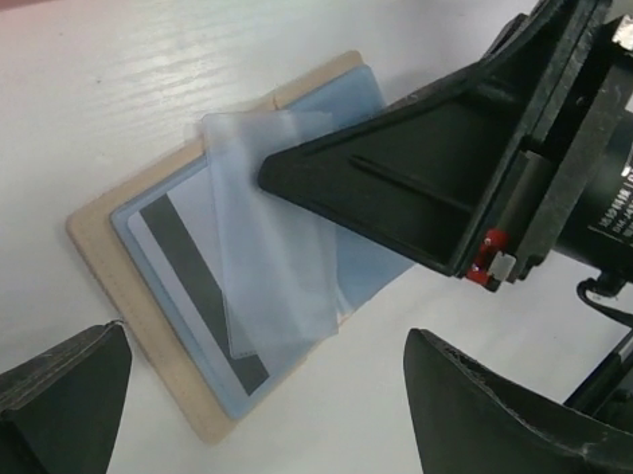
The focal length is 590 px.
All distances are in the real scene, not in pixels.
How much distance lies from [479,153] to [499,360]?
0.196 meters

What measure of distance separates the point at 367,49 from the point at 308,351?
0.146 metres

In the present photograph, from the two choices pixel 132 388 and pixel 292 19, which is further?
pixel 292 19

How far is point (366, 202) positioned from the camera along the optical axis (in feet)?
0.690

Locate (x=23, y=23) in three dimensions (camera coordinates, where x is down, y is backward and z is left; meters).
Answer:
(-0.068, -0.184, 0.094)

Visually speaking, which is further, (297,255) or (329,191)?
(297,255)

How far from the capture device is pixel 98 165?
199 millimetres

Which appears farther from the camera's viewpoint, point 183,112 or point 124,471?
point 183,112

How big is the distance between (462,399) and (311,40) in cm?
20.2

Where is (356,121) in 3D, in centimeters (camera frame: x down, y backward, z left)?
(-5.3, -27.3, -1.8)

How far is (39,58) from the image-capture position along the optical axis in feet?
0.614

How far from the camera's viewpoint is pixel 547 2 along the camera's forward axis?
0.189 metres

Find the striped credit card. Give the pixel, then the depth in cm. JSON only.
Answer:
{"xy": [190, 269], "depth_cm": 21.8}

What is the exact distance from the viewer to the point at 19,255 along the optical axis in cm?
18.1

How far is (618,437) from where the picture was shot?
8.1 centimetres

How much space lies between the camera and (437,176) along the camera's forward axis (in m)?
0.205

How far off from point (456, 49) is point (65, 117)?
22.3cm

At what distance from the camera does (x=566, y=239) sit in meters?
0.212
